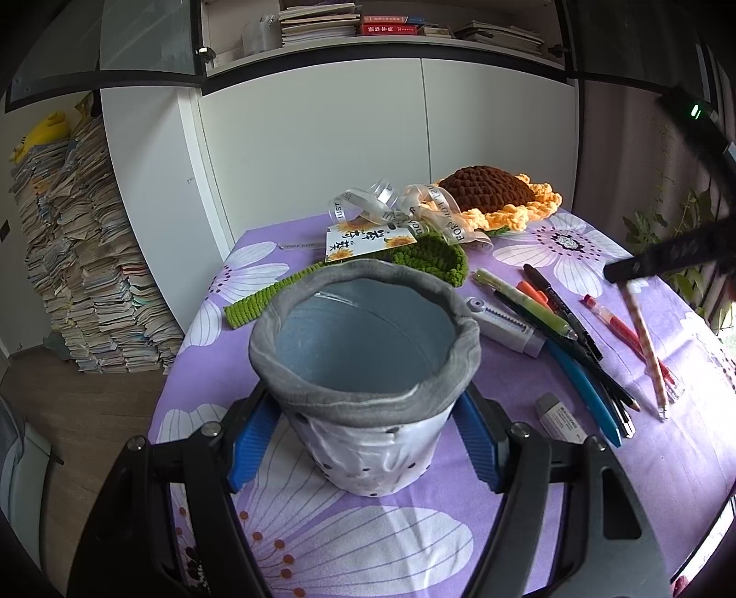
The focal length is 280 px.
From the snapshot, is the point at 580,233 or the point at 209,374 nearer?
the point at 209,374

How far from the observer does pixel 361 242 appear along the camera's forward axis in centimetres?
28.6

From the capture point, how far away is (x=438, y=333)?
0.323 ft

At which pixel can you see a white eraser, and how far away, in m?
(559, 419), 0.128 m

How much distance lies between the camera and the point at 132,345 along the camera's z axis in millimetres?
799

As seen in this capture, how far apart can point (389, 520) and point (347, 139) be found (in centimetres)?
65.7

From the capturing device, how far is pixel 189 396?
18.0 cm

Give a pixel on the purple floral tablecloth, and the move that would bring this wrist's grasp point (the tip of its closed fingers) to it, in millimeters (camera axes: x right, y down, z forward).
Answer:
(368, 529), offset (0, 80, -24)

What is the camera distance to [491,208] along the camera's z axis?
0.281 m

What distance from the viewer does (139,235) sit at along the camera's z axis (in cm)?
52.1

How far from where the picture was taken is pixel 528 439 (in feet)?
0.220

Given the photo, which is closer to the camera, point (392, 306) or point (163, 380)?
point (392, 306)

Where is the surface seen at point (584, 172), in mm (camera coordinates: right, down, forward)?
(726, -432, 674)

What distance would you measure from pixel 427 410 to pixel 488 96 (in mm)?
767

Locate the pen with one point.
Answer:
(646,345)

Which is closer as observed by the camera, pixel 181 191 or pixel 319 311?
pixel 319 311

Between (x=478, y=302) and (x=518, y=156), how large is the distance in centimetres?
66.9

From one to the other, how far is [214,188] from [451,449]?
0.691 metres

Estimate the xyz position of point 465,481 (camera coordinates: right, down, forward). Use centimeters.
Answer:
(5.1, 9.6, 12.1)

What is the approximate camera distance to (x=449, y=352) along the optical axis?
76 millimetres
